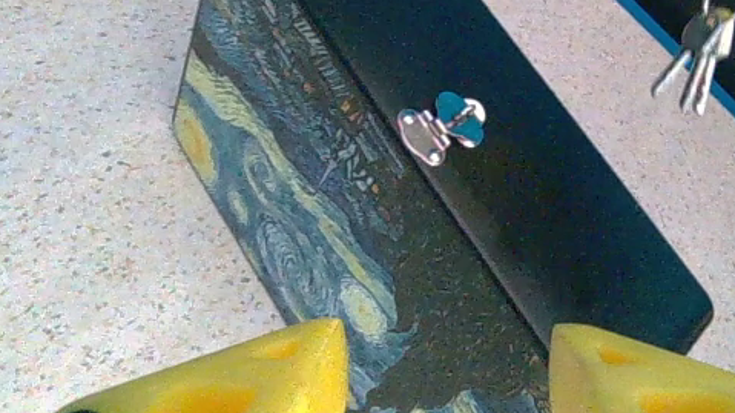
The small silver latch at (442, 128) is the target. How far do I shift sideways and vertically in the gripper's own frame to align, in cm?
left 0.2 cm, down 2.3 cm
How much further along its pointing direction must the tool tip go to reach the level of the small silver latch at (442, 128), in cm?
about 12.5 cm
